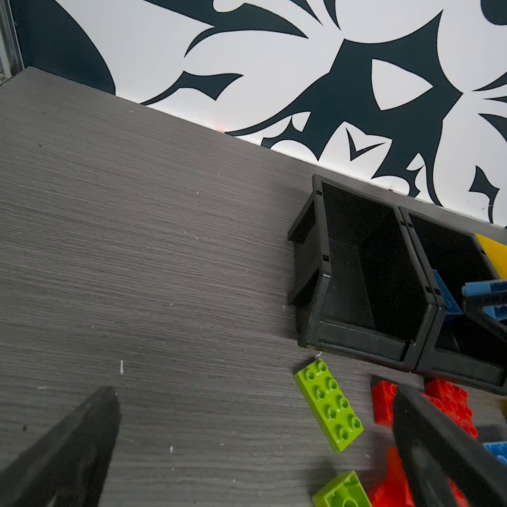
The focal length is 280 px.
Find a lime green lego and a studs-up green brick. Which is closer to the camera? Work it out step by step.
Lime green lego: at (350, 488), depth: about 20.6 cm
Studs-up green brick: at (341, 425), depth: about 24.1 cm
Compare the depths: 20.6 < 24.1
Closer to the camera: lime green lego
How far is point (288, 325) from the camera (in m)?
0.297
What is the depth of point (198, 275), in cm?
29.7
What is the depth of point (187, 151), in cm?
42.7
